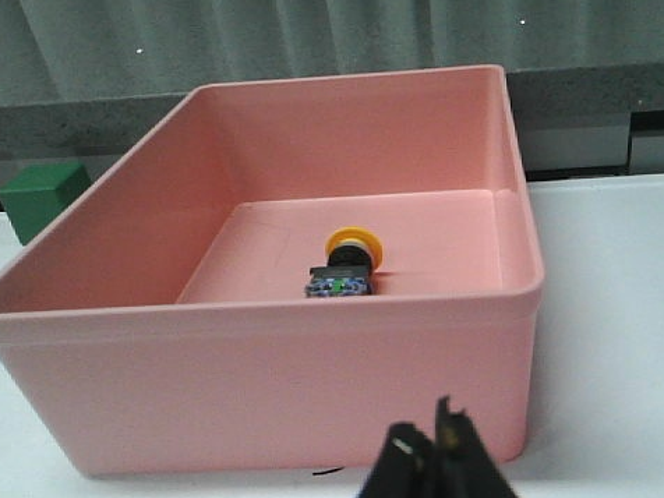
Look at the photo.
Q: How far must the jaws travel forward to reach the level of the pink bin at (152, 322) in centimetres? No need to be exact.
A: 15 cm
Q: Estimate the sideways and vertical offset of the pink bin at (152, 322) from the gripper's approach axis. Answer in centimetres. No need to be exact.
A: 11 cm left, 4 cm down
